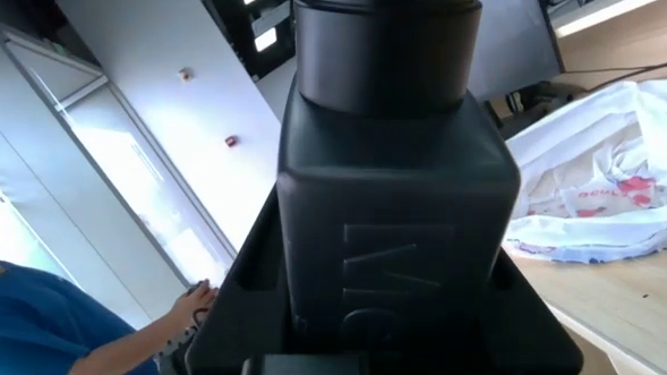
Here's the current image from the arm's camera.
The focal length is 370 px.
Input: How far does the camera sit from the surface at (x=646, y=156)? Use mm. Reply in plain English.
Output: From the lens, the surface at (x=646, y=156) is about 466 mm away.
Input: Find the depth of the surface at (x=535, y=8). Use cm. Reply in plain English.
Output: The surface at (x=535, y=8) has a depth from the camera of 70.8 cm.
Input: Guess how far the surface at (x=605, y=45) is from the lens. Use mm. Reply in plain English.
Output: The surface at (x=605, y=45) sits 752 mm from the camera.
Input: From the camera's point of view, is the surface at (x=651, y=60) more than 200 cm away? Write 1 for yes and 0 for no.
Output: 0
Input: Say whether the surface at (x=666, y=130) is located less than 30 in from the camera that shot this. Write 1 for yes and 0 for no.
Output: 1
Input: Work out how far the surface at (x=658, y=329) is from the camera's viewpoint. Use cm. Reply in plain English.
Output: The z-distance from the camera to the surface at (x=658, y=329) is 28.8 cm.
